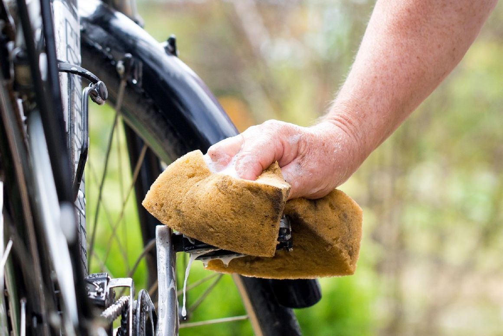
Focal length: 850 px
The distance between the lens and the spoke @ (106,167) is 88.7 centimeters.
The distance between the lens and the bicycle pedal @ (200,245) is 66.6 centimeters.
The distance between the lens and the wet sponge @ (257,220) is 64.5 centimeters.
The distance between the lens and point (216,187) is 64.2 centimeters.
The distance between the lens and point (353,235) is 74.2 centimeters.
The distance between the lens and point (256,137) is 68.3 centimeters.
